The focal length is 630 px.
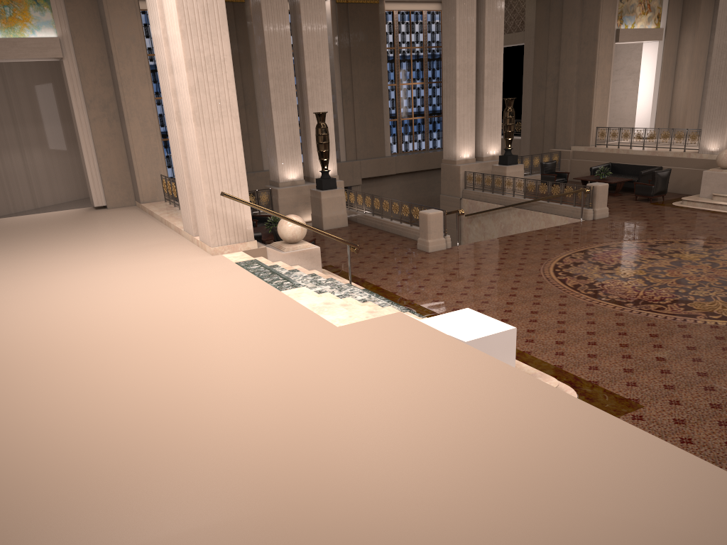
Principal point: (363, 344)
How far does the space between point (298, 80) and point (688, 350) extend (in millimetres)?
12605

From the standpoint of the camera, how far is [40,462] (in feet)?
14.1

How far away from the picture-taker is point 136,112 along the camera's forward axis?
13760 millimetres

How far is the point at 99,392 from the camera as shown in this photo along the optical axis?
5275 mm

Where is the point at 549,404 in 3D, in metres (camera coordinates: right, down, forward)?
(1.38, 0.44, 4.64)

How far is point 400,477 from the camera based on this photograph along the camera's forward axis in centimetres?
387

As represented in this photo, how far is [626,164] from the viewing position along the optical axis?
19.0 metres

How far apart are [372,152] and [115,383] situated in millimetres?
21265

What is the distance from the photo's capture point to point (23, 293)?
8309 mm

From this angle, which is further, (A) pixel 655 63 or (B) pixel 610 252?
(A) pixel 655 63

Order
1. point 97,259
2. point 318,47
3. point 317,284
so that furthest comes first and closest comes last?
point 318,47 → point 97,259 → point 317,284

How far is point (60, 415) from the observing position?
194 inches

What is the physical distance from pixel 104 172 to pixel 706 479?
46.7 ft

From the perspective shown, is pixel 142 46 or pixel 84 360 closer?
pixel 84 360

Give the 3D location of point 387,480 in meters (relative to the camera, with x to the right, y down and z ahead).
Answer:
(0.15, 0.84, 3.86)

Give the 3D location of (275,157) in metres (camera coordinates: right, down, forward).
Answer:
(-2.32, -4.92, 16.44)

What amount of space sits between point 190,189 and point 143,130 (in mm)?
4766

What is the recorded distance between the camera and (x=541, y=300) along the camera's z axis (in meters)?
9.81

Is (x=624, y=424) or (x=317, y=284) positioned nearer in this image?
(x=624, y=424)

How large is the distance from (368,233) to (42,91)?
1225 cm

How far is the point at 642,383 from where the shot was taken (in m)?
6.98

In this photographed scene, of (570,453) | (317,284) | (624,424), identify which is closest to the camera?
(570,453)

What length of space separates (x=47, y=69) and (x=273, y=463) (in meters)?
20.2
